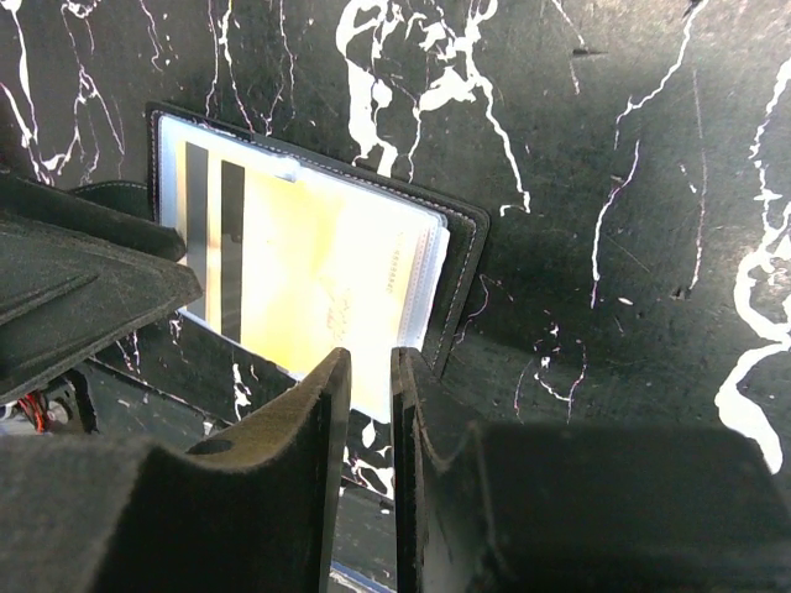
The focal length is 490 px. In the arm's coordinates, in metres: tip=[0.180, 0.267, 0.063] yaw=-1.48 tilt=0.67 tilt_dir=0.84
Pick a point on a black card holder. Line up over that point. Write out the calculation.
Black card holder: at (467, 221)
Where the gripper would land: (420, 311)
Error right in the image ≈ 0.013 m
Error up in the image ≈ 0.033 m
Image right, in the arm's axes = (cos(yaw), sin(yaw)) = (cos(-1.48), sin(-1.48)) = (0.091, -0.996)
Image up, in the arm's axes = (-sin(yaw), cos(yaw)) = (0.996, 0.091)
Move = error right * image right + error up * image up = 0.013 * (0.091, -0.996) + 0.033 * (0.996, 0.091) = (0.034, -0.010) m
New position = tip + move = (0.180, 0.267) + (0.034, -0.010) = (0.214, 0.257) m
Distance to move = sqrt(0.034^2 + (-0.010)^2) = 0.035 m
Lined up already (within 0.02 m)? 0.035 >= 0.02, so no
